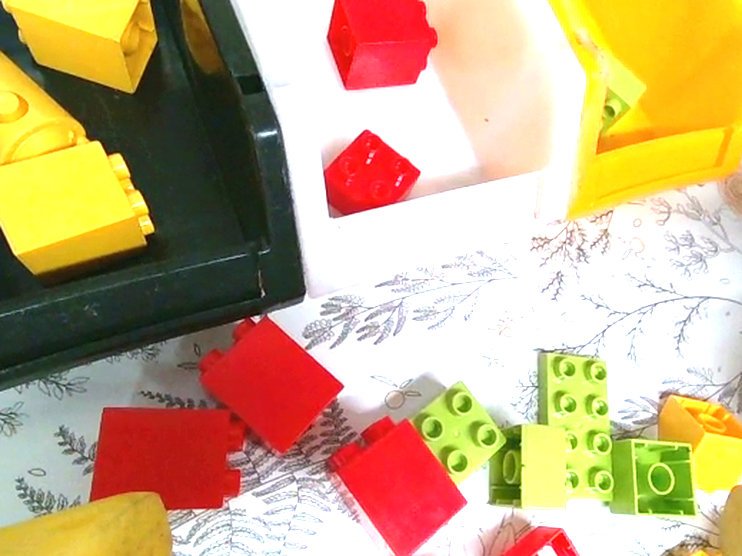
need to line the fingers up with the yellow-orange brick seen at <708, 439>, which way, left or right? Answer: right
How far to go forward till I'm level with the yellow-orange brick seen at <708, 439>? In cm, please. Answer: approximately 12.5 cm
